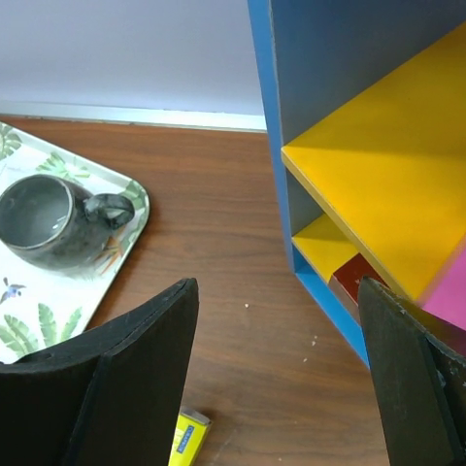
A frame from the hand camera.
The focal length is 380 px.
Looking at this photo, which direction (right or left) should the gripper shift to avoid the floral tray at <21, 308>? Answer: right
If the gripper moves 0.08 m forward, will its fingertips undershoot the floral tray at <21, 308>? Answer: yep
